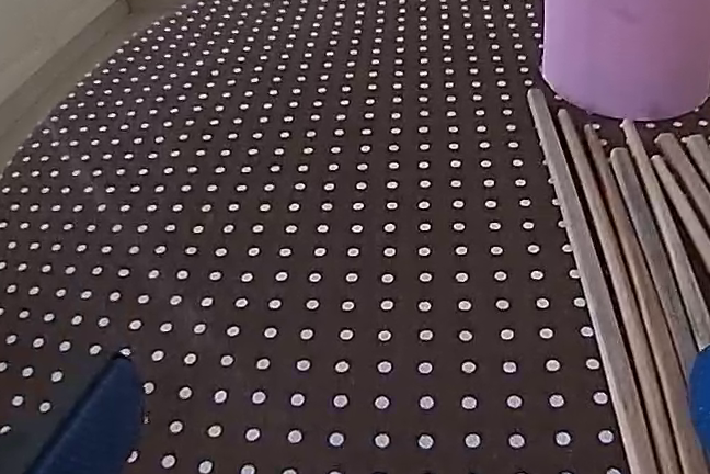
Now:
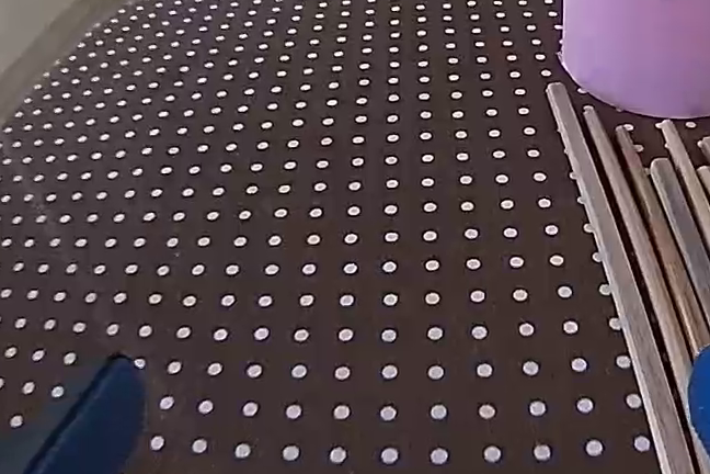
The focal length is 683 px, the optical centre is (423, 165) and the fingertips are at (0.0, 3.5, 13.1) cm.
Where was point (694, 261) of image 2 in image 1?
[647, 241]
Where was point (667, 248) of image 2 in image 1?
[625, 230]
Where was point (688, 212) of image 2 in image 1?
[642, 196]
